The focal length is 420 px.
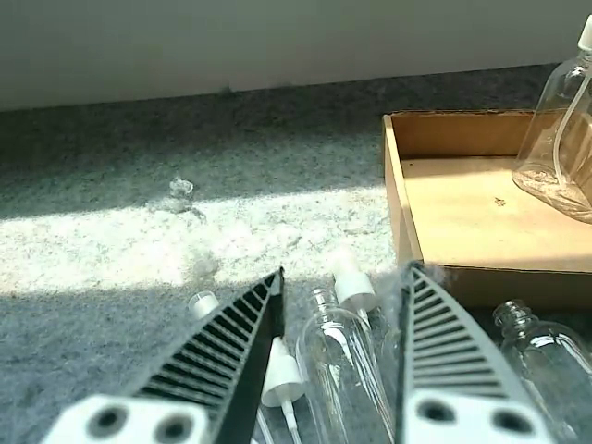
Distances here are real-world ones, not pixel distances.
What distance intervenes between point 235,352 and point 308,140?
30.1 cm

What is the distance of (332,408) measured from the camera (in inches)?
8.36

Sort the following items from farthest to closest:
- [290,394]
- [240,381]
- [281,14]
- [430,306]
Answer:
1. [281,14]
2. [290,394]
3. [430,306]
4. [240,381]

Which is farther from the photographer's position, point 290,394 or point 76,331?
point 76,331

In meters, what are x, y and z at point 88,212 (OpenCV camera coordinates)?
(-0.160, -0.008, 0.324)

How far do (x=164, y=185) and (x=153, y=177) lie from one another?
0.051 feet

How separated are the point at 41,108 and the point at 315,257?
0.347 meters

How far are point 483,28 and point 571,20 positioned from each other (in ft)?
0.303

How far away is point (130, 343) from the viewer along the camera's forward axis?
244 millimetres

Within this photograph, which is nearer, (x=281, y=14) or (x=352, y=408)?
(x=352, y=408)

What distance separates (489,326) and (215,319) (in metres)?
0.190

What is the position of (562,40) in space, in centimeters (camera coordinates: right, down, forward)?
(28.1, -19.1, 43.6)

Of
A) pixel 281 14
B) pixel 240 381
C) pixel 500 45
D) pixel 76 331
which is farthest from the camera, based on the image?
pixel 500 45

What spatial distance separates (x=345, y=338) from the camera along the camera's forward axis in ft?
0.778

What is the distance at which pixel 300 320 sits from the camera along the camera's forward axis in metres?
0.249

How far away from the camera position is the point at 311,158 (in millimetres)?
359

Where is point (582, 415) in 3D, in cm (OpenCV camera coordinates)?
(14.2, 9.6, 20.5)

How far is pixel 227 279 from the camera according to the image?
0.895ft

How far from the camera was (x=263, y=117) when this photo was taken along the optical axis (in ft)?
1.341

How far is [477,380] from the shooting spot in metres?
0.085

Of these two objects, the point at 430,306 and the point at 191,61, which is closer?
the point at 430,306

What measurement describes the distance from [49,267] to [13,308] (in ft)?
0.111

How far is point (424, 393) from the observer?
8.2 cm
